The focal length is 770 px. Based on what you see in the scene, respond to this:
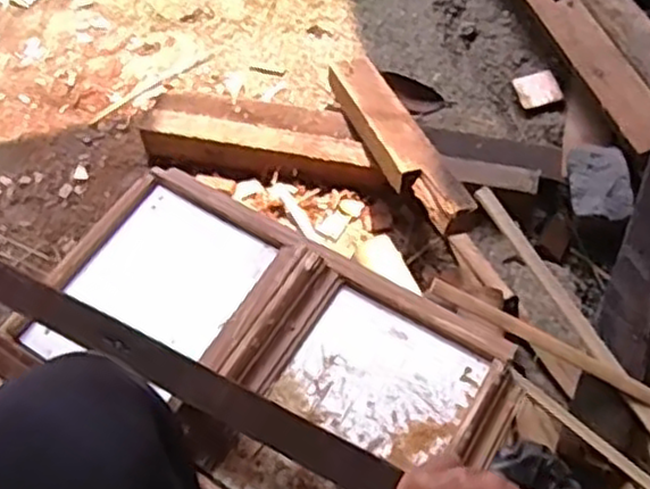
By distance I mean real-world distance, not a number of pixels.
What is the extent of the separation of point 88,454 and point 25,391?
47mm

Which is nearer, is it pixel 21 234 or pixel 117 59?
pixel 21 234

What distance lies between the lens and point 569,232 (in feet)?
3.309

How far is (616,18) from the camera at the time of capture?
1055 mm

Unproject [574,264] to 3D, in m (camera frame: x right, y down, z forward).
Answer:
(0.318, 0.024, 0.996)

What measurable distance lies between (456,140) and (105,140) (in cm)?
50.1

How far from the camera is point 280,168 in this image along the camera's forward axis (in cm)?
103.6

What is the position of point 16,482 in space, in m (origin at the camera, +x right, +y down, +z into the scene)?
(-0.156, 0.120, 0.403)

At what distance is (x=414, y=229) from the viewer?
3.285ft

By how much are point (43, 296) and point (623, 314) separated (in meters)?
0.582

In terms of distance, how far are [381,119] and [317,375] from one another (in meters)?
0.469

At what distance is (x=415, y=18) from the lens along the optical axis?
3.996 ft

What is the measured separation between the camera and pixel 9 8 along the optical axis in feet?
4.276

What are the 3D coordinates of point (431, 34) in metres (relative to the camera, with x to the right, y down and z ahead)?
(0.168, -0.332, 1.203)

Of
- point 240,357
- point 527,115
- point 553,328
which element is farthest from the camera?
point 527,115

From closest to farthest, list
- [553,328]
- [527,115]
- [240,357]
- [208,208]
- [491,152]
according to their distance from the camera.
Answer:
[240,357] → [208,208] → [553,328] → [491,152] → [527,115]

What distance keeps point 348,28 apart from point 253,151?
306 millimetres

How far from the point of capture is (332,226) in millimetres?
1013

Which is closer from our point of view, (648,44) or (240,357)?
(240,357)

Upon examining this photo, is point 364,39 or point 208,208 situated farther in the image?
point 364,39

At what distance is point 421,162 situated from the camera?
0.917 m

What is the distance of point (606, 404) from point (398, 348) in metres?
0.311

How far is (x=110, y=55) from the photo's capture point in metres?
1.218
